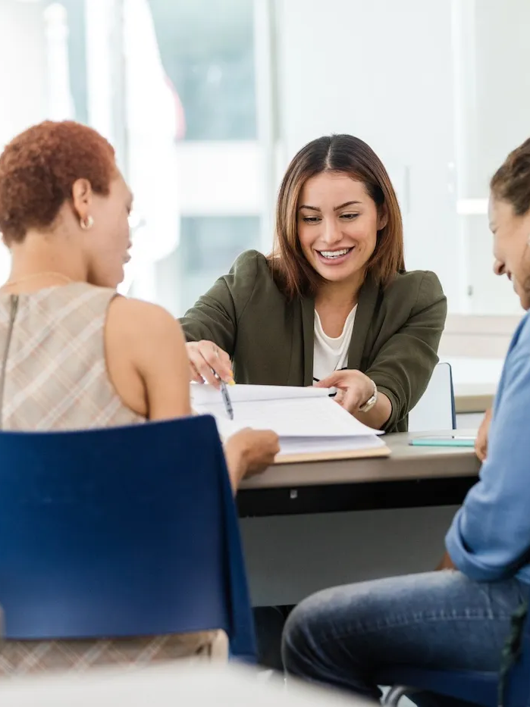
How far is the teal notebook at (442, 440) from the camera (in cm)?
543.7
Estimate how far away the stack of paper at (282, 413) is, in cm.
531.6
